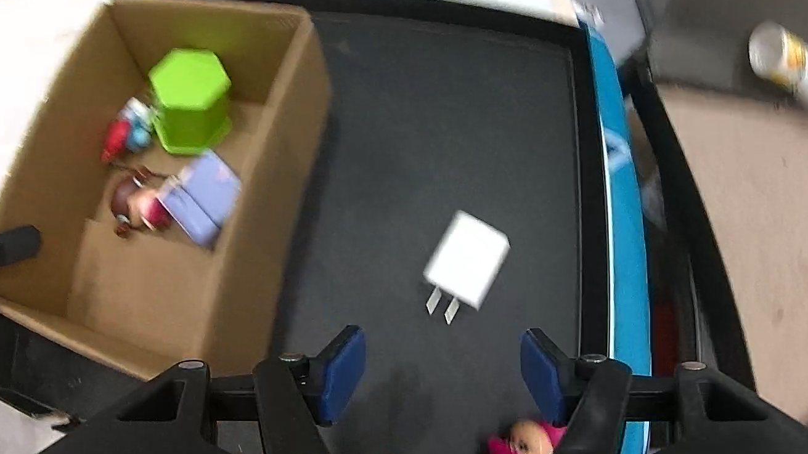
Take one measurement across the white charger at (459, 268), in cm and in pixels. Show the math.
True size ≈ 4.1 cm
Opposite edges: (432, 254), (491, 286)
Apparent size = √((491 − 432)² + (286 − 254)²) = 67 px
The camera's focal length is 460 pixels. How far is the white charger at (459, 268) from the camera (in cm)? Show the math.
Distance from the camera = focal length × true size / apparent size = 460 × 4.1 / 67 = 28.1 cm
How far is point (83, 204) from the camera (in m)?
0.24
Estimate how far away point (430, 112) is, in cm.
33.2
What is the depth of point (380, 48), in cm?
34.5
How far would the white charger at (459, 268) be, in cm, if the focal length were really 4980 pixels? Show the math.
Distance from the camera = focal length × true size / apparent size = 4980 × 4.1 / 67 = 304.7 cm
